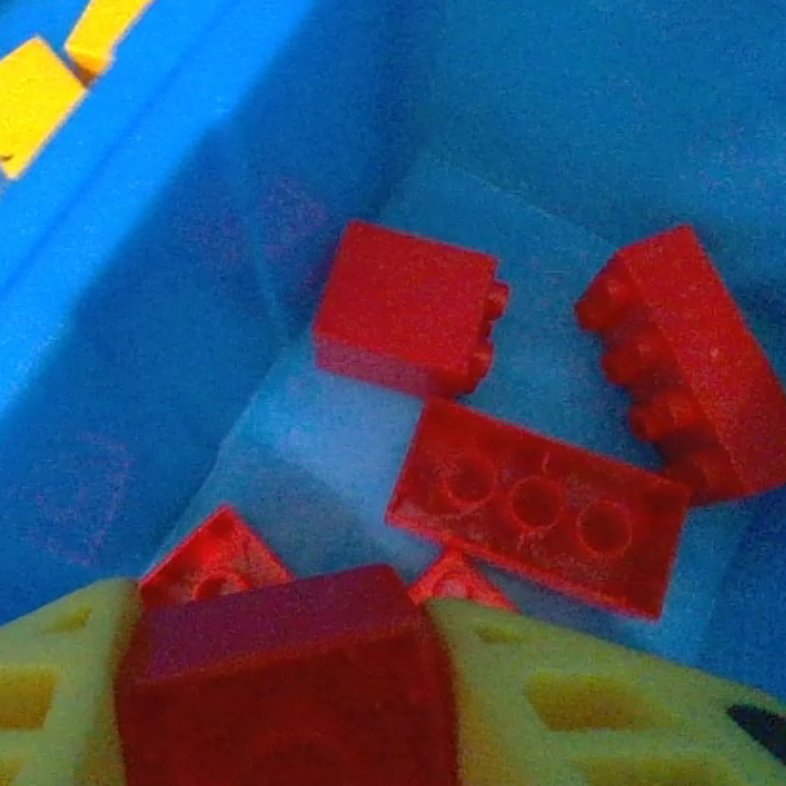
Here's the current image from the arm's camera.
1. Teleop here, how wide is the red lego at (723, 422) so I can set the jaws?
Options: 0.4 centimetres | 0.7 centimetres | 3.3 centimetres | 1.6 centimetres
3.3 centimetres
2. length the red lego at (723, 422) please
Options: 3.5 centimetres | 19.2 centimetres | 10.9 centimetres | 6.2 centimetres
6.2 centimetres
